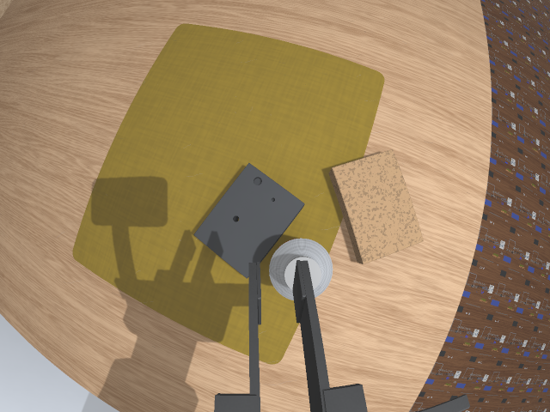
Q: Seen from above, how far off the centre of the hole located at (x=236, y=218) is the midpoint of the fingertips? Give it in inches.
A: 2.7 inches
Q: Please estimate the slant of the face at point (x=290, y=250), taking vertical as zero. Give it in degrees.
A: 35 deg
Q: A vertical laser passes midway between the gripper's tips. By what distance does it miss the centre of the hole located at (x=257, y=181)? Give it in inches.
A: 3.6 inches
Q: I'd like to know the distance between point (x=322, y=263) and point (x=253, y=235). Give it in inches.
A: 4.0 inches
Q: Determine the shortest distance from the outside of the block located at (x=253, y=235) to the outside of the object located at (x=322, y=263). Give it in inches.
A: 0.3 inches
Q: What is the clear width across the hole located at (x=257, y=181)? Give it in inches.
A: 0.4 inches
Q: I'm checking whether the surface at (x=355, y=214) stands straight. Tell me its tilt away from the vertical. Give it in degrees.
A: 90 deg
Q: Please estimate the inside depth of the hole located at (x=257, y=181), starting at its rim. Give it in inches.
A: 0.2 inches
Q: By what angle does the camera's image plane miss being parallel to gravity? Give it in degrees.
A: 82 deg
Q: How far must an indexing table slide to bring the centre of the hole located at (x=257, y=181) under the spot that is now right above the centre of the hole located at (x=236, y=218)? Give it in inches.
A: 2.0 inches
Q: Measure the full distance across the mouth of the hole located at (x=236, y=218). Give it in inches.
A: 0.3 inches
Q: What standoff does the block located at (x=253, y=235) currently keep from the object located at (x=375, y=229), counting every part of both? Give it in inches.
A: 1.7 inches
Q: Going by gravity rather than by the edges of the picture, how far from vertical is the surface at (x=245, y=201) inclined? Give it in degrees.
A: 90 deg
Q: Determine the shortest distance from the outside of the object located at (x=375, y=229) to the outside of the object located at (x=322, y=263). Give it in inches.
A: 1.6 inches
